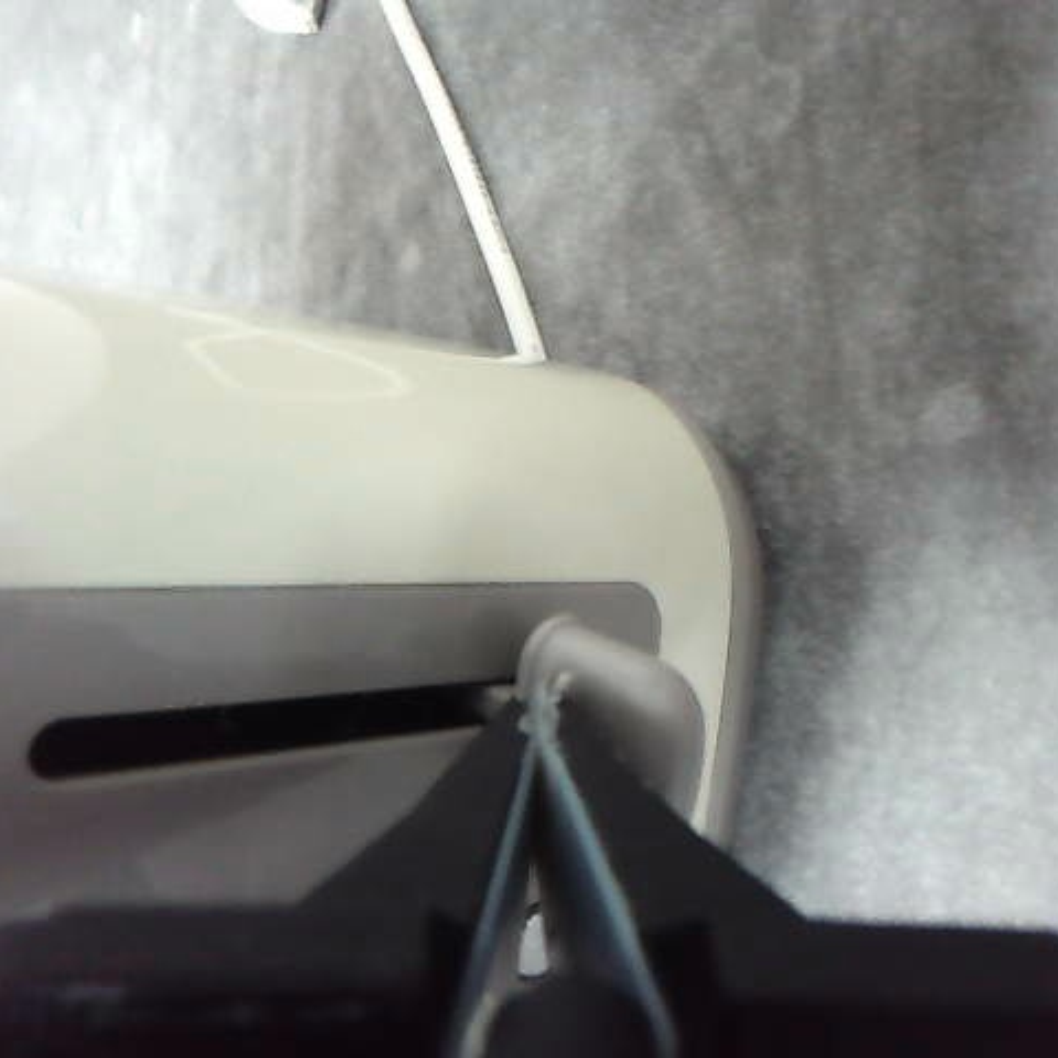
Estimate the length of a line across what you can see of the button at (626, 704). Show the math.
True span ≈ 3.0 cm
Edge pixels: (532, 635), (704, 762)
Span in the image = √((704 - 532)² + (762 - 635)²) = 214 px
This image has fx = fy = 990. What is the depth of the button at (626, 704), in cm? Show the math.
Depth = focal length × true span / span in the image = 990 × 3.0 / 214 = 13.9 cm
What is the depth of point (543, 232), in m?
0.241
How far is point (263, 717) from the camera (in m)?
0.128
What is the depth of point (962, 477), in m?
0.166
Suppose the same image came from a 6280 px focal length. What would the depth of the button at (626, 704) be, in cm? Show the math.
Depth = focal length × true span / span in the image = 6280 × 3.0 / 214 = 88.0 cm
